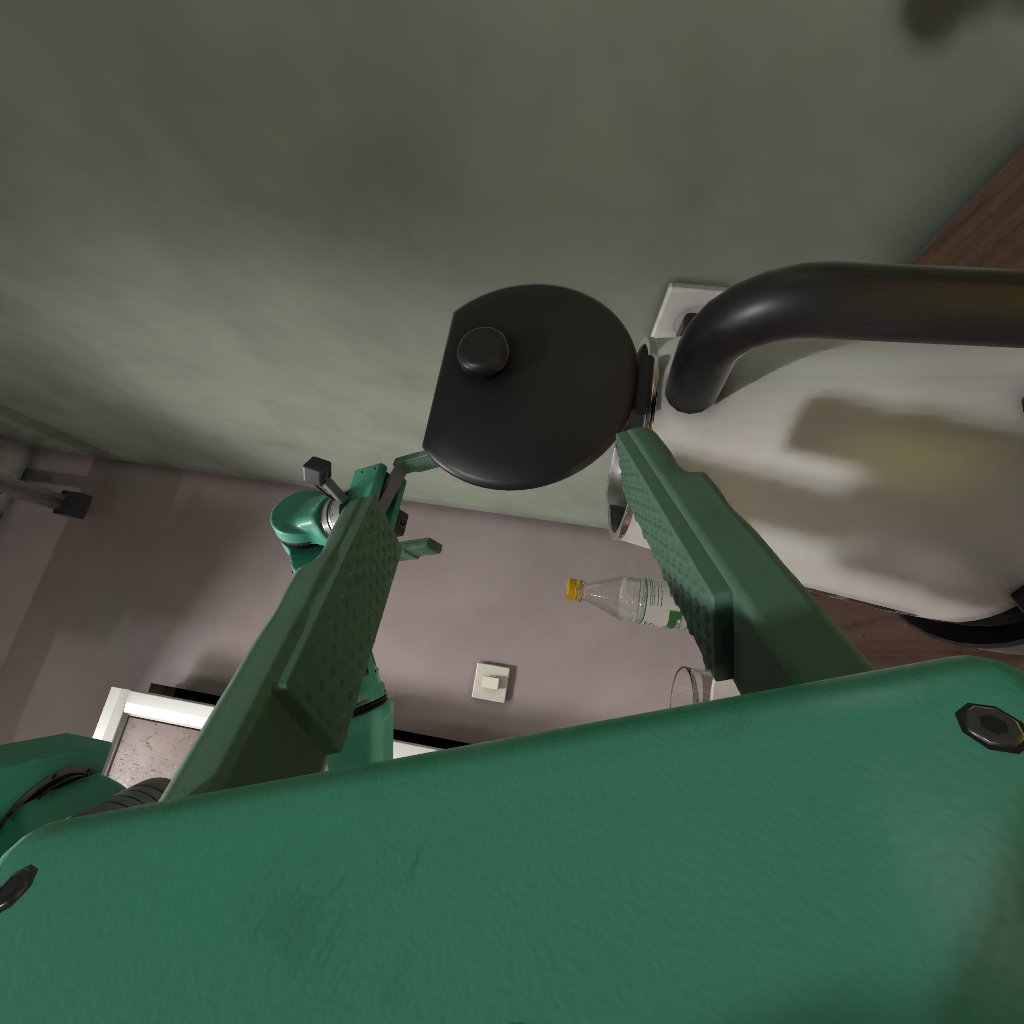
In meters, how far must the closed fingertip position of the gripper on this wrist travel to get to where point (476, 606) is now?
1.120

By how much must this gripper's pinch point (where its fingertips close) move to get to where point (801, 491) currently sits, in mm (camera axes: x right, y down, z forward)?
(134, -1, 59)

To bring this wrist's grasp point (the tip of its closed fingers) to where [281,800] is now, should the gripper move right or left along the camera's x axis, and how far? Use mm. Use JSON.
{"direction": "left", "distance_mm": 21}

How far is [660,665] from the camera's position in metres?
1.165

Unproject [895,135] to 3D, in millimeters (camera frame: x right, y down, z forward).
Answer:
(245, -240, 290)

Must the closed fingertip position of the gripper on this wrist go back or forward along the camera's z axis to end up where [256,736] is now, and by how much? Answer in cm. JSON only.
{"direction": "back", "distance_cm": 7.1}

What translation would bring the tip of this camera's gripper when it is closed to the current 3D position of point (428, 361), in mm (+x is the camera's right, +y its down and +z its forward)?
(-110, -197, 474)

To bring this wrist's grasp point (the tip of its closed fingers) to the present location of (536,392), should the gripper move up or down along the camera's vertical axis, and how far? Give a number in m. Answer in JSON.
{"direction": "up", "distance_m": 0.048}

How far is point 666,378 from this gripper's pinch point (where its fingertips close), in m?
0.120

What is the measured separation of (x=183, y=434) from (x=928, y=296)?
1313mm

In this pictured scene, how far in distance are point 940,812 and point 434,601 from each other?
125.1 cm

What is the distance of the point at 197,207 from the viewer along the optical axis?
0.434m

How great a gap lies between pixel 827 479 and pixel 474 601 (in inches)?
43.01

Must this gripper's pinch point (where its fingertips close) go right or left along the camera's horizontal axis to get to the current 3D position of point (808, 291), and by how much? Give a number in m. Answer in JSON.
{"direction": "right", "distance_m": 0.098}

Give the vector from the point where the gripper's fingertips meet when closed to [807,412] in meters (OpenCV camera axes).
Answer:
(0.135, -0.036, 0.056)

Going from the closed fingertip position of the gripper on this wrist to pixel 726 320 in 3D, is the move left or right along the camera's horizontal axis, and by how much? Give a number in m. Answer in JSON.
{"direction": "right", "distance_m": 0.079}

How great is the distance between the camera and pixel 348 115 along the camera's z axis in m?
0.332

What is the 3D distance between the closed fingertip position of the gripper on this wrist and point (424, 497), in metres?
1.147

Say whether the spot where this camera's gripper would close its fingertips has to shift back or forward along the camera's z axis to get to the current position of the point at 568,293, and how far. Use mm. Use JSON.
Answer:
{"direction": "forward", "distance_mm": 89}

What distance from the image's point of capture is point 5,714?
3.980 ft
